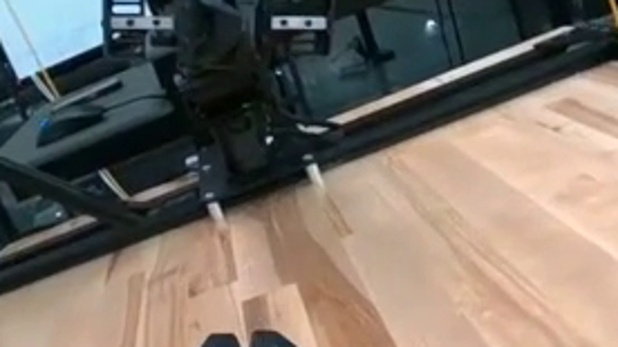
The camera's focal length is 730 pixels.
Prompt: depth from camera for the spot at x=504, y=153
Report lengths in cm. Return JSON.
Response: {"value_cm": 65.7}

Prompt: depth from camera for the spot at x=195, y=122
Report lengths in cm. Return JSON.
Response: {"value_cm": 75.2}

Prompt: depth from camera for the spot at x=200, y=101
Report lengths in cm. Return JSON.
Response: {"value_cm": 73.0}

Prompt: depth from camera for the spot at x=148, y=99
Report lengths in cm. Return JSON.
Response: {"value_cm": 114.5}

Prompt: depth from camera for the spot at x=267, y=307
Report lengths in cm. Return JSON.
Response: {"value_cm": 53.1}

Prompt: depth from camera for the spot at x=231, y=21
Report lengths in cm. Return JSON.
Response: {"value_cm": 55.1}

